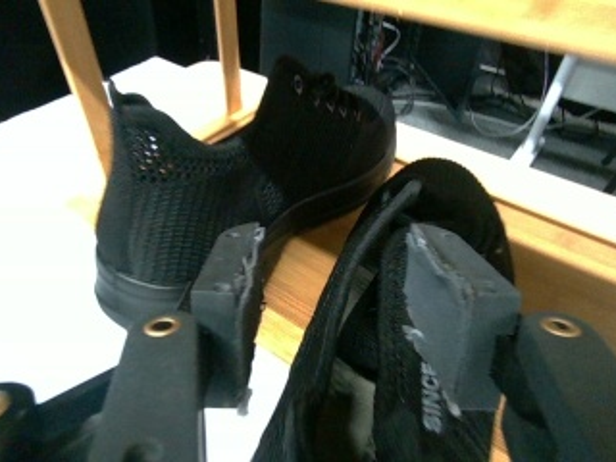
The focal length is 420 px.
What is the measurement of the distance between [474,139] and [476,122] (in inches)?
5.49

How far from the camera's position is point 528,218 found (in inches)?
12.43

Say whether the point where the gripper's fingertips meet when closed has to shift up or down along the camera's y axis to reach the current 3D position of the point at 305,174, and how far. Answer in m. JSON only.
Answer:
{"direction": "up", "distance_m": 0.040}

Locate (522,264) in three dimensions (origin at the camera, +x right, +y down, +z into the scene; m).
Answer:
(0.142, 0.022, 0.280)

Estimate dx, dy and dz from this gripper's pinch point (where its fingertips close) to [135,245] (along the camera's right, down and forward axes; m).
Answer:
(-0.082, 0.000, 0.070)

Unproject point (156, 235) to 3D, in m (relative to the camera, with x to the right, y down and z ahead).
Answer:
(-0.067, 0.002, 0.183)

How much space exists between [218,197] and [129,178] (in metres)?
0.040

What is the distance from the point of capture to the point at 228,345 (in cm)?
7.2

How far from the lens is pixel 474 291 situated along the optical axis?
0.232 ft

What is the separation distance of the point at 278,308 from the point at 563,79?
143.7 centimetres

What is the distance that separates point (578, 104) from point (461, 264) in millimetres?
1699

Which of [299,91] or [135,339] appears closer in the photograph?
[135,339]

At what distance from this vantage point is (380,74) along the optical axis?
5.699ft

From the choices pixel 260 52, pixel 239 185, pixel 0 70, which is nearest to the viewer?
pixel 239 185

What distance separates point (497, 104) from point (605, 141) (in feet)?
1.382

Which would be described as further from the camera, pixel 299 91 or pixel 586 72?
pixel 586 72

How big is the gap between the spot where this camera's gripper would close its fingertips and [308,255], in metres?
0.165

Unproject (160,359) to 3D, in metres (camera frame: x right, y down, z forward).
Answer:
(-0.021, 0.019, 0.060)

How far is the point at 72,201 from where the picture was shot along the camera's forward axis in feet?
1.010

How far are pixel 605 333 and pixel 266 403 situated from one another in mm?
197

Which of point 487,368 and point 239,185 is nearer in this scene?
point 487,368

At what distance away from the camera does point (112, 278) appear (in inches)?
7.64

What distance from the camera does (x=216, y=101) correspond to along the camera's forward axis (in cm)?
43.6

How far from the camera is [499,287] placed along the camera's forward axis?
0.072 metres

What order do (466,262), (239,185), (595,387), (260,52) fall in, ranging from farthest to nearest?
(260,52) → (239,185) → (466,262) → (595,387)

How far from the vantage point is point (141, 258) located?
0.606ft

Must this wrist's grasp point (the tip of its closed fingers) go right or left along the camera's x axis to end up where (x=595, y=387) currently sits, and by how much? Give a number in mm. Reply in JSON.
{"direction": "right", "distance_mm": 31}
